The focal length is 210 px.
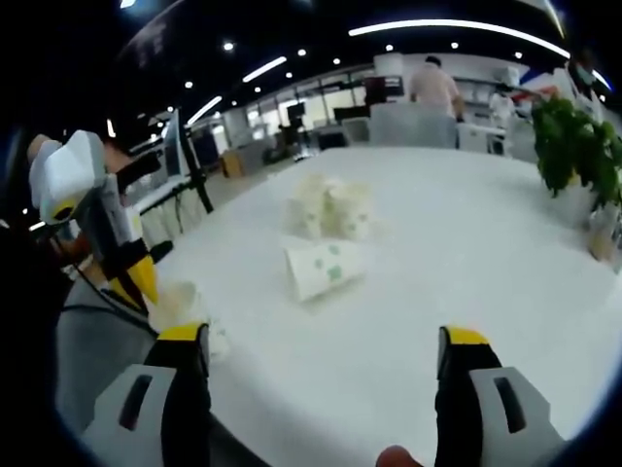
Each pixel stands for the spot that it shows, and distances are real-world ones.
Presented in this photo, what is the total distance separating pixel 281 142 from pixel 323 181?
5.321 metres

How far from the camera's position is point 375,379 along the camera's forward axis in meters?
0.154

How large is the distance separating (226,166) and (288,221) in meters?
5.149

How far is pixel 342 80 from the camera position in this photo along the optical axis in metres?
4.181

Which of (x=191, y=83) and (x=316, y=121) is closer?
(x=191, y=83)

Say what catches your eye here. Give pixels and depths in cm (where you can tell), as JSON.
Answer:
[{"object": "person", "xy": [432, 88], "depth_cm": 146.3}, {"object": "green-printed cup", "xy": [327, 267], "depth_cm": 23.6}, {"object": "leafy plant", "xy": [573, 145]}]

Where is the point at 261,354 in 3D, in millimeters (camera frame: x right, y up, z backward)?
(-66, -133, -199)

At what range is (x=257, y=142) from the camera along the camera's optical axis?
4.699 m

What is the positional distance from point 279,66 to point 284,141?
209.9 cm

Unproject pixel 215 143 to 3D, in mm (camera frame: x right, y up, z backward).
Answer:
(-3000, 2661, -4919)

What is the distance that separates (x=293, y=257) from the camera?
22.9cm

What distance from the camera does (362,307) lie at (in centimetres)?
23.2

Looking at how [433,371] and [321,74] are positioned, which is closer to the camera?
[433,371]

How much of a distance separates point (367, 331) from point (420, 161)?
72.4 centimetres

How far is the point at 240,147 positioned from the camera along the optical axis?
4.546 m

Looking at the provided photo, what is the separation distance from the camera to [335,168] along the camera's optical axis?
786mm

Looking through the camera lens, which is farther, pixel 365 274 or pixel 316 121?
pixel 316 121

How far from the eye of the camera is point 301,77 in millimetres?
4431
